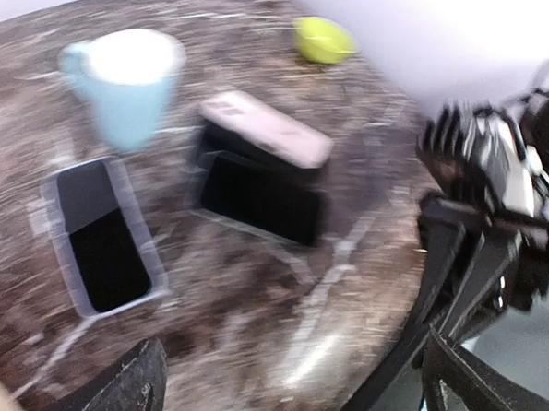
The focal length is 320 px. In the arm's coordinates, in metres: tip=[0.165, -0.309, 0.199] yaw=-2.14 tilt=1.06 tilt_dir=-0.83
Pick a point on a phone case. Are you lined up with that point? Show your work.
Phone case: at (236, 111)
Spot straight below the gripper: (201, 367)
Gap right in the picture ≈ 0.005 m
Gap up in the picture ≈ 0.298 m
Picture right, in the arm's axes = (cos(yaw), sin(yaw)) = (cos(-2.14), sin(-2.14)) = (-0.539, -0.842)
Picture up, in the arm's axes = (-sin(yaw), cos(yaw)) = (0.842, -0.539)
Move = gap right × picture right + gap up × picture up = 0.005 × (-0.539, -0.842) + 0.298 × (0.842, -0.539) = (0.248, -0.165) m
New position = tip + move = (0.165, -0.309) + (0.248, -0.165) = (0.413, -0.474) m
Length of the move = √(0.248² + (-0.165)²) = 0.298 m
Lined up (within 0.02 m)? 0.298 ≥ 0.02, so no
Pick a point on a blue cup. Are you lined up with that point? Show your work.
Blue cup: at (124, 72)
Spot straight below the gripper: (201, 367)
Gap right in the picture ≈ -0.115 m
Gap up in the picture ≈ 0.204 m
Picture right, in the arm's axes = (cos(yaw), sin(yaw)) = (cos(-2.14), sin(-2.14)) = (-0.539, -0.842)
Picture up, in the arm's axes = (-sin(yaw), cos(yaw)) = (0.842, -0.539)
Move = gap right × picture right + gap up × picture up = -0.115 × (-0.539, -0.842) + 0.204 × (0.842, -0.539) = (0.234, -0.013) m
New position = tip + move = (0.165, -0.309) + (0.234, -0.013) = (0.399, -0.322) m
Length of the move = √(0.234² + (-0.013)²) = 0.234 m
Lined up (within 0.02 m)? 0.234 ≥ 0.02, so no
